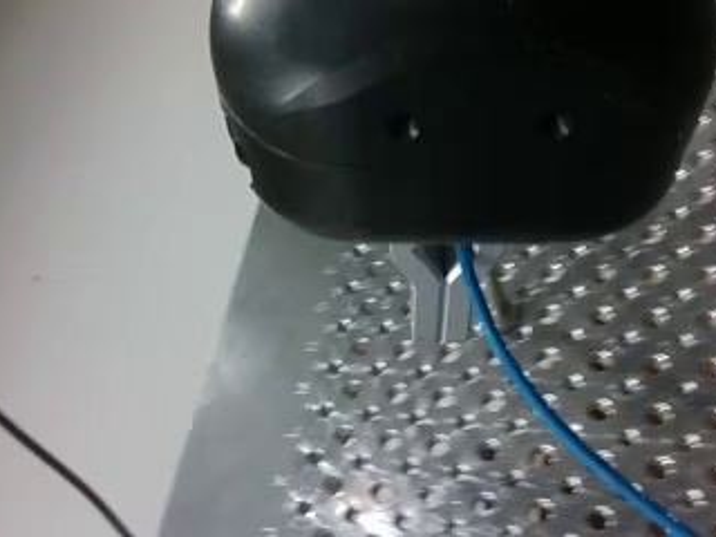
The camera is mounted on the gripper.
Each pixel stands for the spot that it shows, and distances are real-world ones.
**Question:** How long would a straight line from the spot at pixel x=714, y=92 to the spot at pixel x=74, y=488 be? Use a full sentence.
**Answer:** The vector from the spot at pixel x=714, y=92 to the spot at pixel x=74, y=488 has a length of 34.9 cm.

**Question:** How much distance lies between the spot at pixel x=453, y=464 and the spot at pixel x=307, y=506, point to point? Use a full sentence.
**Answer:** In the real scene, the spot at pixel x=453, y=464 and the spot at pixel x=307, y=506 are separated by 6.0 cm, point to point.

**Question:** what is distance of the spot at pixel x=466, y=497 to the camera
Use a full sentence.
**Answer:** In camera coordinates, the spot at pixel x=466, y=497 has a depth of 25.1 cm.

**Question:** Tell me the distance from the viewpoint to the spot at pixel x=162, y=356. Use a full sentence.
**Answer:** The spot at pixel x=162, y=356 lies at roughly 33.6 cm from the camera.

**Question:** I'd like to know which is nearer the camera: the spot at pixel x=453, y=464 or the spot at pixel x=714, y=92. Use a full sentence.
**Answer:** Of the spot at pixel x=453, y=464 and the spot at pixel x=714, y=92, nearest the camera position is the spot at pixel x=453, y=464.

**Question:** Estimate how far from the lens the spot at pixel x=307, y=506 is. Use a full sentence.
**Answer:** The distance from the camera to the spot at pixel x=307, y=506 is 26.8 cm.

